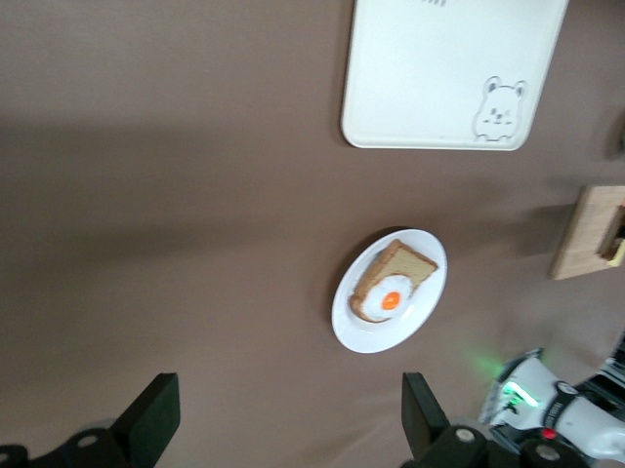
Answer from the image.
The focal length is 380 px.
The point at (332, 367) vs the point at (346, 79): how much deeper into the scene is the first, in mm? No need to be exact. Use a full sentence. -> The difference in camera distance, the point at (332, 367) minus the point at (346, 79), is 193 mm.
What distance is the point at (184, 165) from the camera at, in mm? No need to be exact. Use a full sentence. -> Looking through the camera, the point at (184, 165) is about 402 mm away.
So how far away from us is the point at (447, 108) in this picture, in mm? No need to be exact. Use a full sentence. -> In this image, the depth of the point at (447, 108) is roughly 548 mm.
